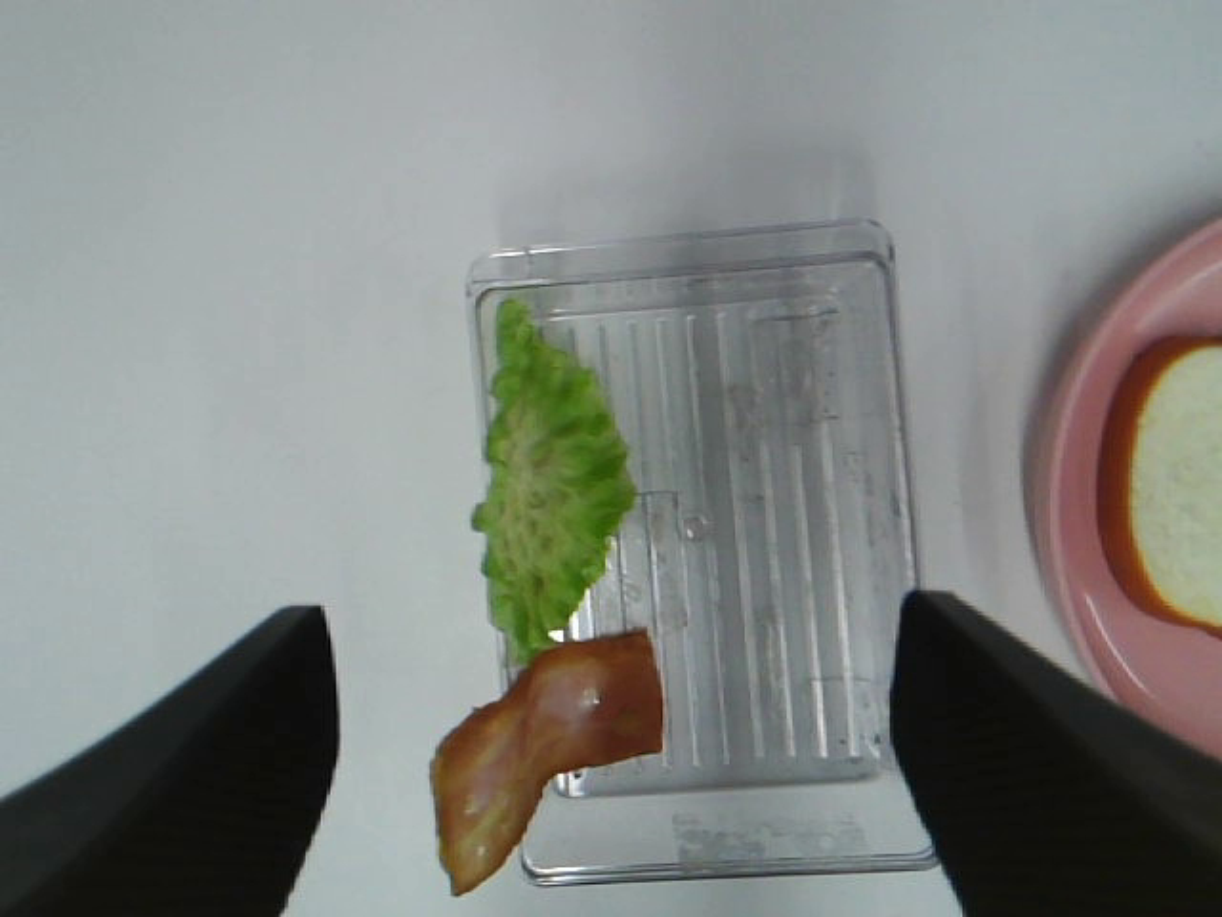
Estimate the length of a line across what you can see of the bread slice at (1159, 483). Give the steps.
True span ≈ 9.3 cm
Endpoints: (1159, 341), (1159, 616)
Span in pixels = 616 − 341 = 275 px
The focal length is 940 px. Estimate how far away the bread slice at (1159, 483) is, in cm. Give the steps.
Depth = focal length × true span ÷ span in pixels = 940 × 9.3 ÷ 275 = 31.8 cm
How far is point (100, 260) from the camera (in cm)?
34.4
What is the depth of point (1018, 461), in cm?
33.7
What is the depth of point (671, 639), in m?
0.339
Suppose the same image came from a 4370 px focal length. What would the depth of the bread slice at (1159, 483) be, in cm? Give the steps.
Depth = focal length × true span ÷ span in pixels = 4370 × 9.3 ÷ 275 = 147.8 cm
